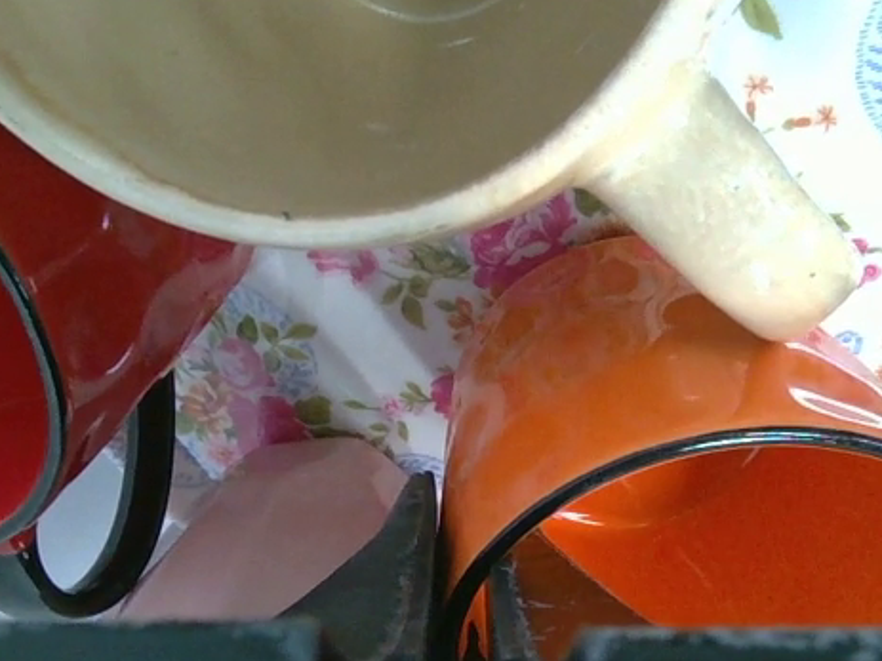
Q1. To move the orange mug located at (726, 479) closer to the middle of the picture, which way would it have to go, right or left?
A1. Left

Q2. In standard image pixel coordinates, would the check x(the red mug located at (33, 307)) > x(the orange mug located at (726, 479)) pass?
A2. No

Q3. A person stands in front of the camera, facing it. Which of their hands, right or left, is nearer to the red mug located at (33, 307)?
A3. Right

